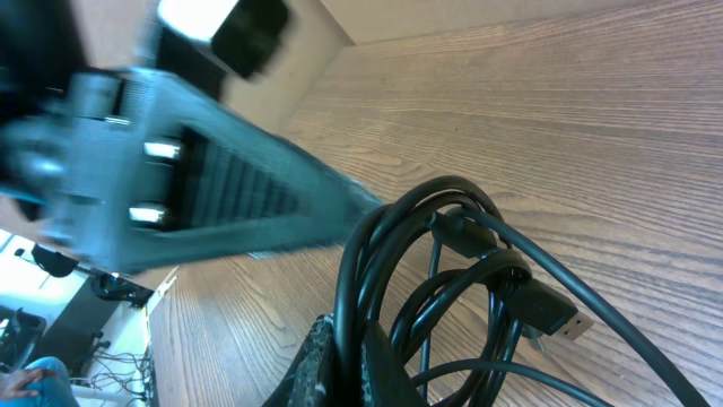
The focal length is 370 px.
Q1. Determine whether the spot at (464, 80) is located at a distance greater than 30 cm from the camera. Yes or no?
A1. yes

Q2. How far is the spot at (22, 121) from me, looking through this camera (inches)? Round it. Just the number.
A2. 6

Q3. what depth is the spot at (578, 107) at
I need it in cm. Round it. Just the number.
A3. 38

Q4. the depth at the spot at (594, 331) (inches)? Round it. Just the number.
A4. 11

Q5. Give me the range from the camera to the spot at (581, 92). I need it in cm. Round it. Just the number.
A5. 39

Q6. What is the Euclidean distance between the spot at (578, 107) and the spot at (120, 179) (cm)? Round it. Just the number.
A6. 41

